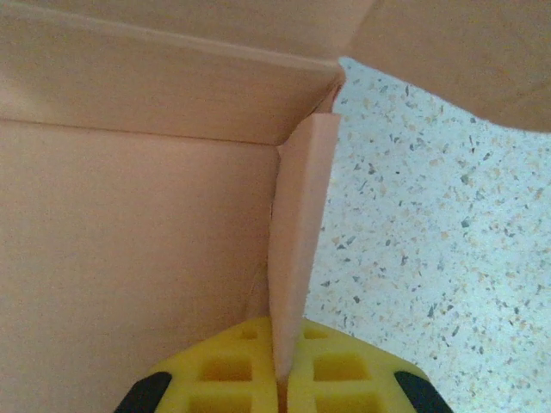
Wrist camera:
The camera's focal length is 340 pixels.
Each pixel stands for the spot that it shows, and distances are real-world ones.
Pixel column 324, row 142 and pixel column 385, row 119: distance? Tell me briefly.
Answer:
My estimate is 65 mm.
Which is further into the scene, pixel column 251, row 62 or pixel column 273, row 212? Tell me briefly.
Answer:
Looks like pixel column 273, row 212.
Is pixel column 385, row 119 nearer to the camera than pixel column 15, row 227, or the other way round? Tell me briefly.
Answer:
Pixel column 15, row 227 is nearer.
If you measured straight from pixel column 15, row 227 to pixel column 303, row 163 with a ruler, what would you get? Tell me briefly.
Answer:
Somewhere around 73 mm.
